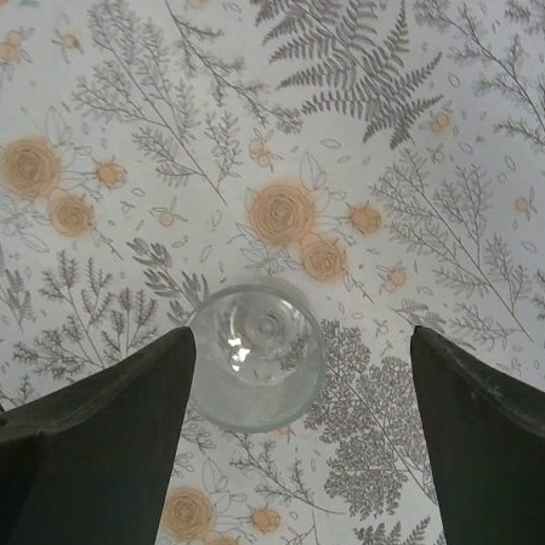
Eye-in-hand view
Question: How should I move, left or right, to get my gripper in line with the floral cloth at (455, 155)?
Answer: right

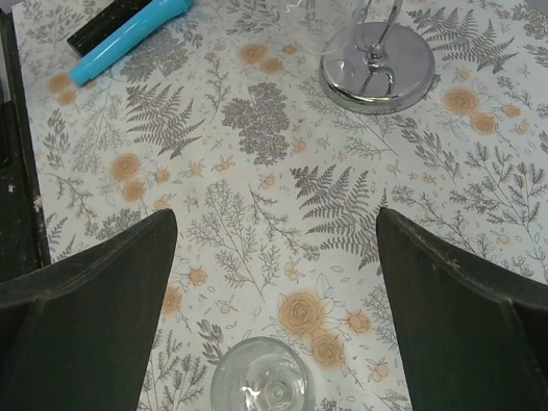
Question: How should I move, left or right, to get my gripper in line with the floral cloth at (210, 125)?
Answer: left

